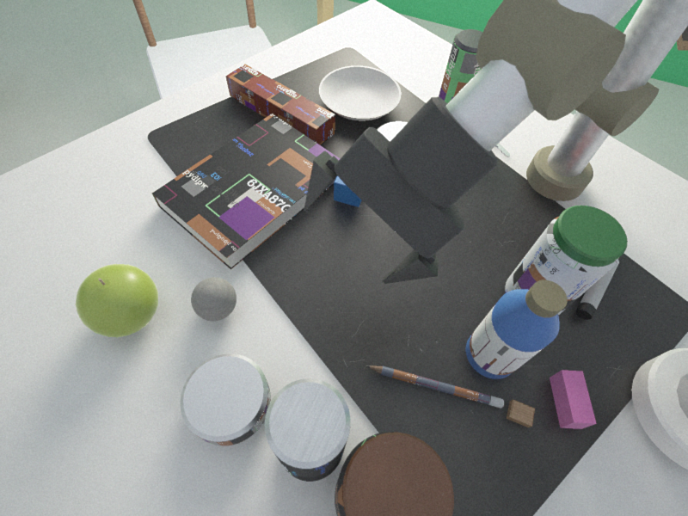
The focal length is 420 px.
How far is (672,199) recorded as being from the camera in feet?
2.051

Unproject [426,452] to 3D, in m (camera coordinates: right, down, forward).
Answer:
(0.063, 0.149, 0.324)

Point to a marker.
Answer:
(594, 296)

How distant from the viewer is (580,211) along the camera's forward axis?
418 millimetres

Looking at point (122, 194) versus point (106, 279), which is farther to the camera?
point (122, 194)

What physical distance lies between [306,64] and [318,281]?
0.439 m

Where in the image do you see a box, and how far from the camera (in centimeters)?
(280, 103), 63.8 centimeters

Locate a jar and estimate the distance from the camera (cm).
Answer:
(572,252), 39.9 cm

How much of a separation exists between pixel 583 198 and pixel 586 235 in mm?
254

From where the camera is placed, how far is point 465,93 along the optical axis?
1.011 feet

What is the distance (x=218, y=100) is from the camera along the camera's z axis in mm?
698

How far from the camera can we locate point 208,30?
7.956 feet

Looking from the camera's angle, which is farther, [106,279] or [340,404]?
[106,279]

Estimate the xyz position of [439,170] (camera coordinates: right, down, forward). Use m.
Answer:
(0.070, -0.064, 0.311)

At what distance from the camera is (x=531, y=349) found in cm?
38.9

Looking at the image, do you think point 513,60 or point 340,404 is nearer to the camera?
point 513,60

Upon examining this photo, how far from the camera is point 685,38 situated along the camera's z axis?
562 millimetres

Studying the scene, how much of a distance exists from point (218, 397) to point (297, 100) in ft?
1.455

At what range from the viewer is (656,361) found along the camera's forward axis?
453 mm

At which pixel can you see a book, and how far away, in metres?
(243,189), 0.560 metres

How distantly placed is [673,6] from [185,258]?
22.68 inches
